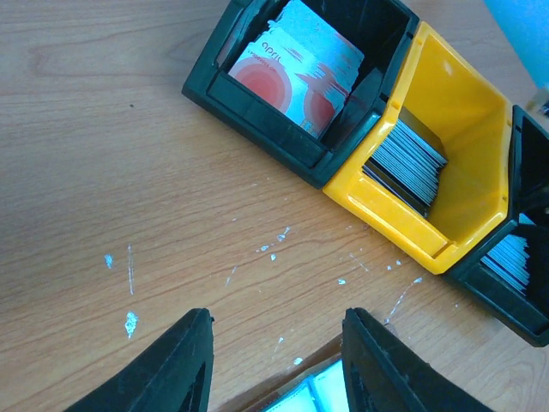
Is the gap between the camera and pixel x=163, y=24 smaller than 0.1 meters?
Nope.

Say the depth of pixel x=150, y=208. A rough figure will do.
Around 0.22 meters.

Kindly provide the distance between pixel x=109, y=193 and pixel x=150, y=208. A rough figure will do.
Around 0.03 meters.

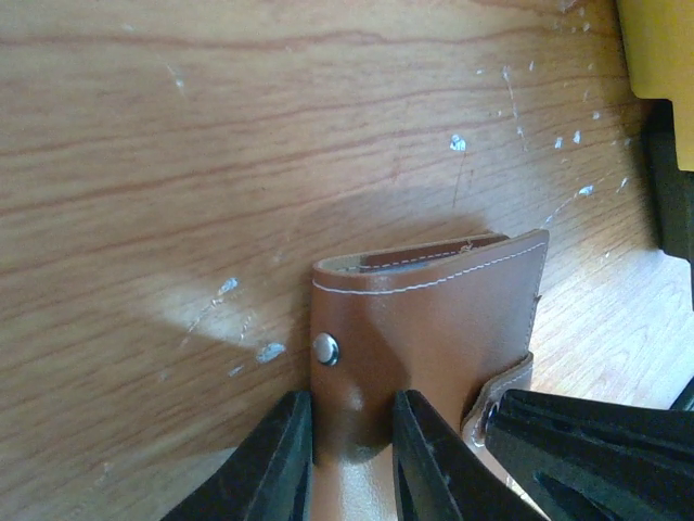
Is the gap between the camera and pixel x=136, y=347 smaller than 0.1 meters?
Yep.

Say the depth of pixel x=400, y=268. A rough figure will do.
Around 0.08 meters.

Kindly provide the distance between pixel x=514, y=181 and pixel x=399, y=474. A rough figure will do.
Around 0.09 meters.

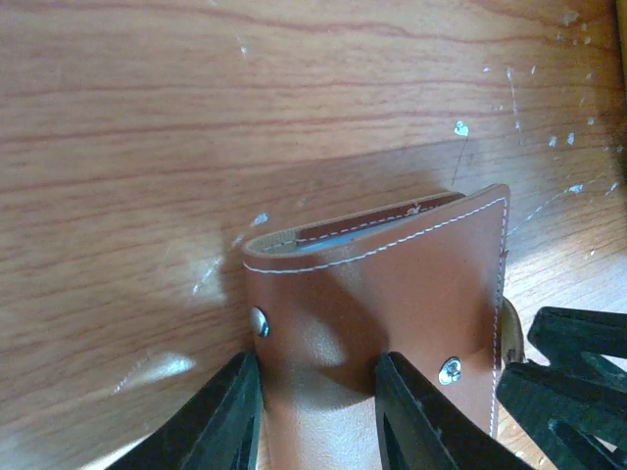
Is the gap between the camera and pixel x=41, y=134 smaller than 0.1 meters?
Yep.

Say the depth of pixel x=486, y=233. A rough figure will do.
Around 0.11 meters.

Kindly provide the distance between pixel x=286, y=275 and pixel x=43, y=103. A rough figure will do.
Around 0.05 meters.

